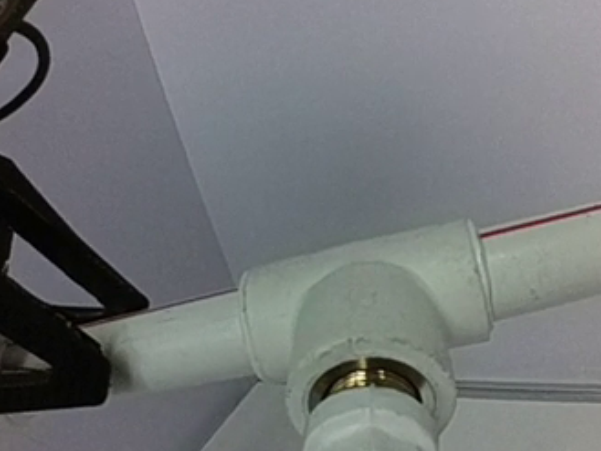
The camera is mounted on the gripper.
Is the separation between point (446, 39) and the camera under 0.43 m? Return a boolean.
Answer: false
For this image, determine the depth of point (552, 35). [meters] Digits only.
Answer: 0.515
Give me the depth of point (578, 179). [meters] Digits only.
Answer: 0.562
